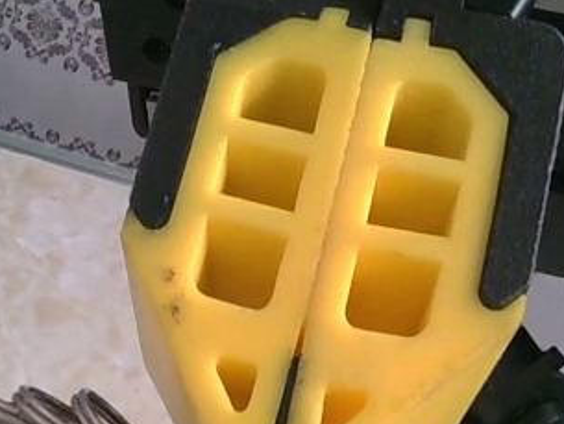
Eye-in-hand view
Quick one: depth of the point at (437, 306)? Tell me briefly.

I'd estimate 0.087 metres.

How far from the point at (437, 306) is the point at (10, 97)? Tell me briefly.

Approximately 0.660 metres.

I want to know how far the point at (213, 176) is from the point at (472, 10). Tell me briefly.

The distance is about 0.043 metres.

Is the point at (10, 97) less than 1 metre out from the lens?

Yes.

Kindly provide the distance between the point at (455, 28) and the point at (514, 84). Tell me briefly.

Around 0.011 metres.

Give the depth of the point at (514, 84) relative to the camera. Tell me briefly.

0.098 metres, roughly.

